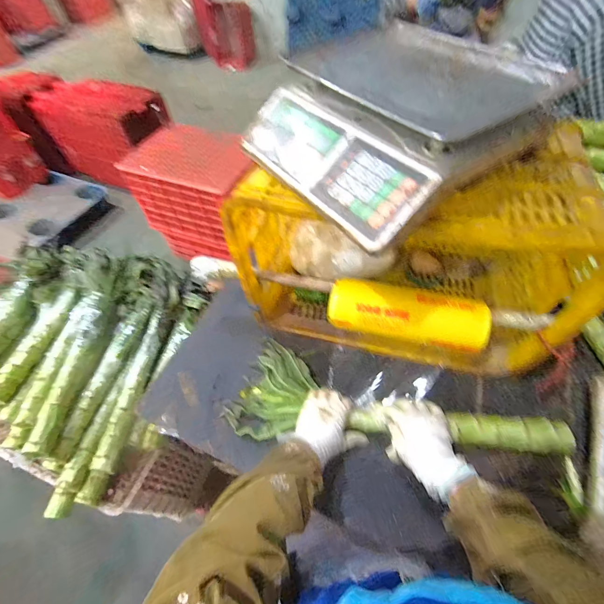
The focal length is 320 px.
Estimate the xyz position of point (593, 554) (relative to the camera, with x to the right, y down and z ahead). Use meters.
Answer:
(0.399, 0.346, 0.433)

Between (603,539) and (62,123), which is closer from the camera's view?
(603,539)

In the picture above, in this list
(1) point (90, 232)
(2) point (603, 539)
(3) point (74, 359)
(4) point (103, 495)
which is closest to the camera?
(2) point (603, 539)

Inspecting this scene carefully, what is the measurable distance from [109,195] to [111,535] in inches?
80.26

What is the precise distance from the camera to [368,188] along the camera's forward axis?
375 mm

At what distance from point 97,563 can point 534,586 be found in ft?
4.886

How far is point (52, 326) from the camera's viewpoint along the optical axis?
34.53 inches

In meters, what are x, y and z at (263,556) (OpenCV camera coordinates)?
(-0.039, 0.252, 0.314)

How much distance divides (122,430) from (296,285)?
0.545 metres

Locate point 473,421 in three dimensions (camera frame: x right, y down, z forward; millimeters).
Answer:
(293, 204, 541)

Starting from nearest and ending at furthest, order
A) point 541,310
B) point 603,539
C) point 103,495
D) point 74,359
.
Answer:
point 603,539
point 541,310
point 103,495
point 74,359

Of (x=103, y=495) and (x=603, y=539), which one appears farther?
(x=103, y=495)

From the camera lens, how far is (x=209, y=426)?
1.988ft

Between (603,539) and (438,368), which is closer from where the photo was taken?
(603,539)

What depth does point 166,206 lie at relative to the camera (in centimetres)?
162.6

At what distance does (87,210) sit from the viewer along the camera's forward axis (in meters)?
2.243

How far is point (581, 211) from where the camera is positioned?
1.327 ft

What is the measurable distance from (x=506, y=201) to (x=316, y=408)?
16.80 inches

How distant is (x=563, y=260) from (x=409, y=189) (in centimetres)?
32.8

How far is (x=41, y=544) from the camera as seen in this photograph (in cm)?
118.9

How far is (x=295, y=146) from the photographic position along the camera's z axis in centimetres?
44.9

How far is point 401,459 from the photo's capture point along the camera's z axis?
0.505 meters

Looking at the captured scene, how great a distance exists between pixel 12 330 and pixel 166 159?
1.007 metres
